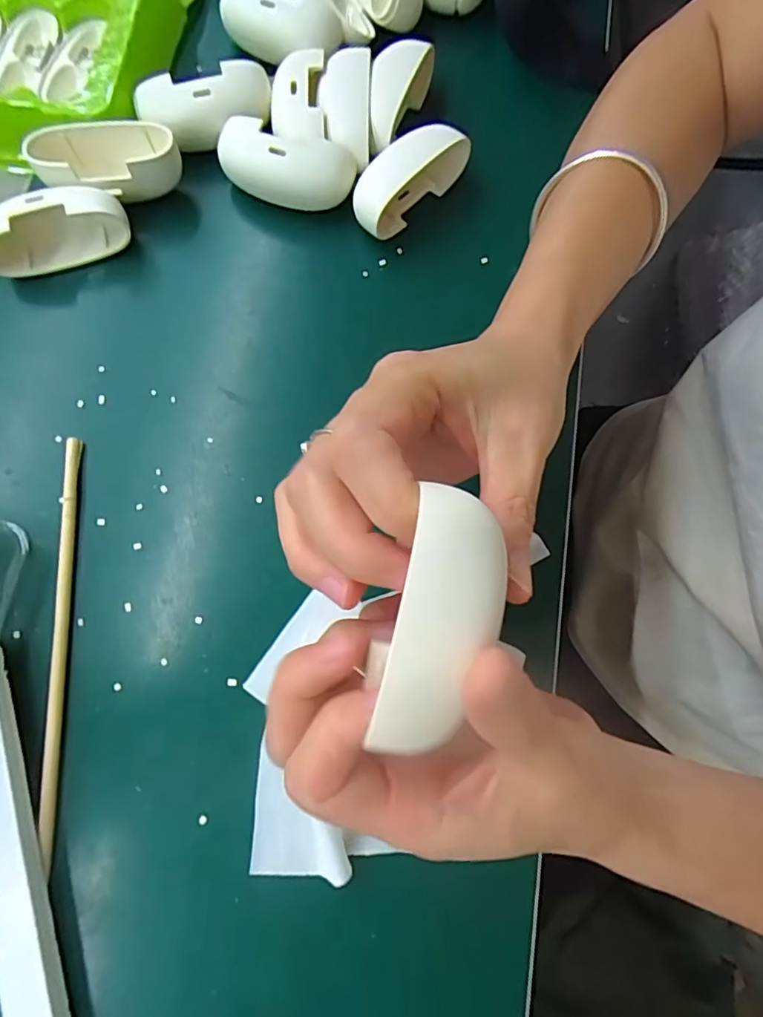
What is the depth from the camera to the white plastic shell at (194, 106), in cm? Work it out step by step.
Edge pixels: (137, 118), (271, 91)
Actual size parallel to the image plane ~ 7.1 cm
Apparent size = sqrt((271 - 137)**2 + (118 - 91)**2) = 137 px
Focal length ~ 510 px
Depth = focal length * actual size / apparent size = 510 * 7.1 / 137 = 26.4 cm
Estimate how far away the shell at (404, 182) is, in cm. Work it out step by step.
Edge pixels: (358, 223), (462, 133)
Actual size parallel to the image plane ~ 7.1 cm
Apparent size = sqrt((462 - 358)**2 + (223 - 133)**2) = 138 px
Depth = focal length * actual size / apparent size = 510 * 7.1 / 138 = 26.2 cm
